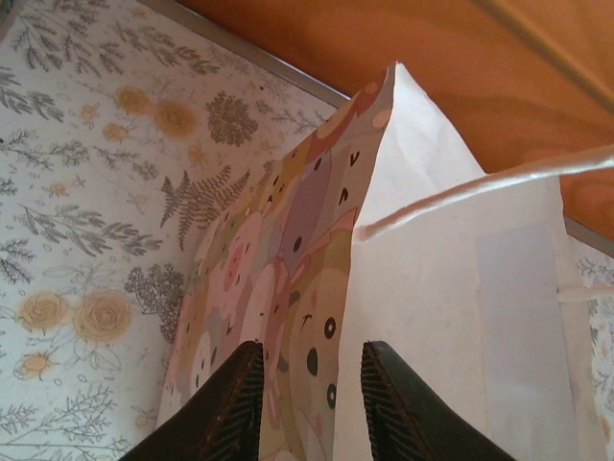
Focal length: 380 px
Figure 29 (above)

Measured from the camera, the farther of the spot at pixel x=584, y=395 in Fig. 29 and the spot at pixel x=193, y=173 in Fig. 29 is the spot at pixel x=193, y=173 in Fig. 29.
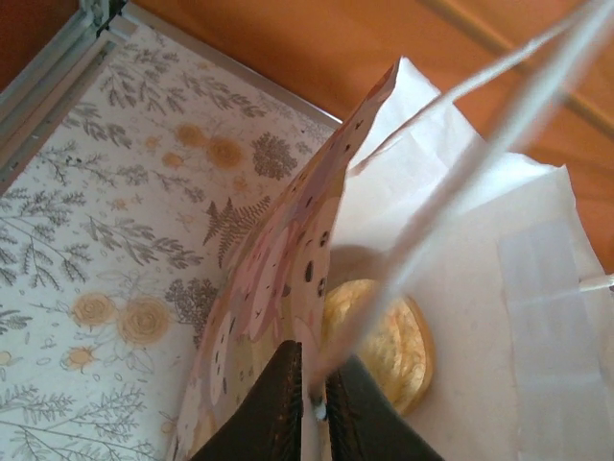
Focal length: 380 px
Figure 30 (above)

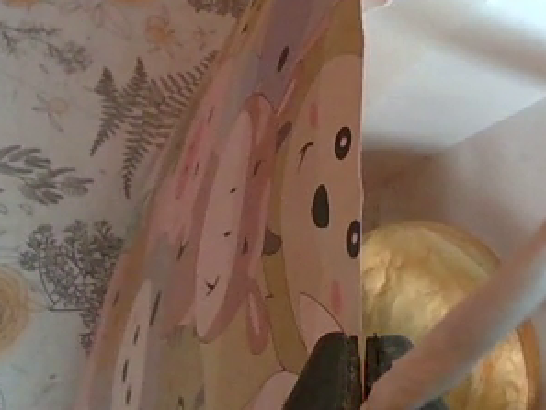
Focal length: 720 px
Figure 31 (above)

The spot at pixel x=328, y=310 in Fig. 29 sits 0.100 metres from the camera.
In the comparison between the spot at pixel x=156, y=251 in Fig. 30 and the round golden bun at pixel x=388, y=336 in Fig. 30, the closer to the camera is the round golden bun at pixel x=388, y=336 in Fig. 30.
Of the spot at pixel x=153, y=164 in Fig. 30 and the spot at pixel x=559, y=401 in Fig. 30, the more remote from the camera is the spot at pixel x=153, y=164 in Fig. 30.
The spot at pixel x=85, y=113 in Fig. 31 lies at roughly 0.376 metres from the camera.
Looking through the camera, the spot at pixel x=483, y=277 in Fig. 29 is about 0.189 metres away.
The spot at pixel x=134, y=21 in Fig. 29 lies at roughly 0.372 metres from the camera.
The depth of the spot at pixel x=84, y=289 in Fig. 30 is 0.310 metres.
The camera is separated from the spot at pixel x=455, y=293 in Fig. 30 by 0.234 metres.
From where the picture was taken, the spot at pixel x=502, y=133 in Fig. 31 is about 0.252 metres away.
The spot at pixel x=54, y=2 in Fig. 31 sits 0.385 metres from the camera.
